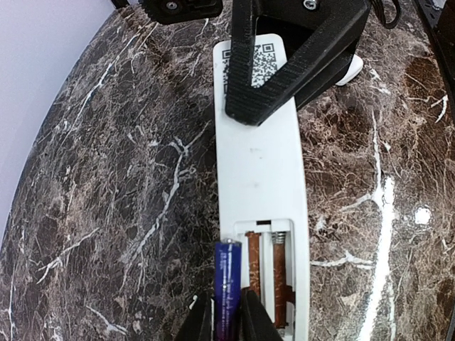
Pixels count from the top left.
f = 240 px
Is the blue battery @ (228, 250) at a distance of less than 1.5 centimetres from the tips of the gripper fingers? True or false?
False.

